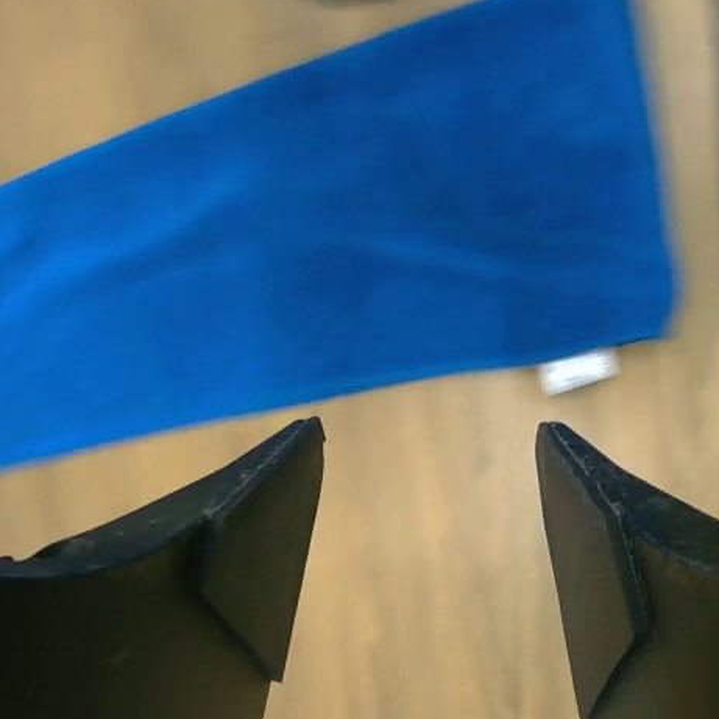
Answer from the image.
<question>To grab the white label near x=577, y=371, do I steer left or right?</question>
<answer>right</answer>
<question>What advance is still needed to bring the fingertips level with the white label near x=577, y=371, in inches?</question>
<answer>2.9</answer>
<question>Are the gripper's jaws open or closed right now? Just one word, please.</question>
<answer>Open</answer>
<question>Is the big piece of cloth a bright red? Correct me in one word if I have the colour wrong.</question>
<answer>Blue</answer>
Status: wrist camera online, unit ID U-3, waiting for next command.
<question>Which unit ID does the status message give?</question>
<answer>The status message gives the unit ID as U-3.</answer>
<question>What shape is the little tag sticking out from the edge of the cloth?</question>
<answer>The little tag is roughly rectangular.</answer>
